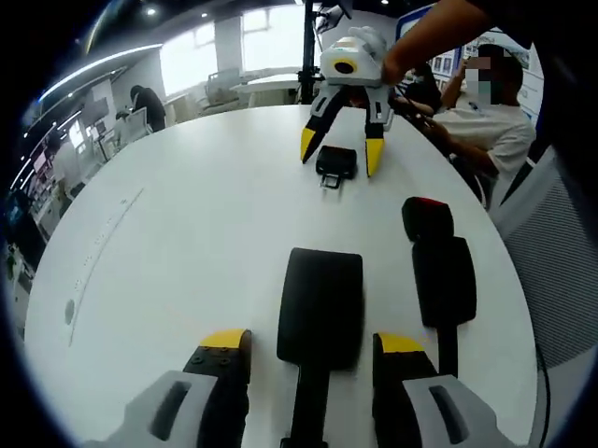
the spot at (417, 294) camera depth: 14.0 centimeters
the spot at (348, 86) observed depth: 20.9 centimeters
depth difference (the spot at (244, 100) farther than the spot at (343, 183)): 168.7 centimeters
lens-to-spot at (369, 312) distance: 13.3 centimeters
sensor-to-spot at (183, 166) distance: 28.4 centimeters
